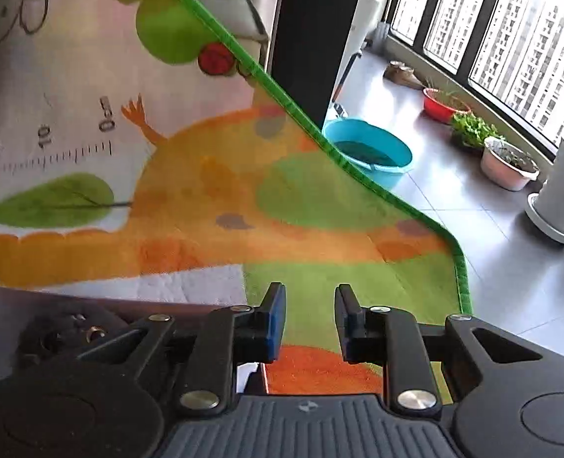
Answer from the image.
(1) Depth reading at pixel [88, 227]?
Solution: Looks like 31.5 cm.
(2) From the camera's point of view, is pixel [292, 172] more than 98 cm away?
Solution: no
(3) Which sits further from the lens, pixel [522, 329] or pixel [530, 229]?
Solution: Pixel [530, 229] lies farther out.
(4) How much more distant from the viewpoint is pixel [507, 112] than pixel [171, 201]?
Solution: Roughly 150.4 cm.
(5) For this image, determine the depth of pixel [471, 264].
Solution: Maybe 116.6 cm.
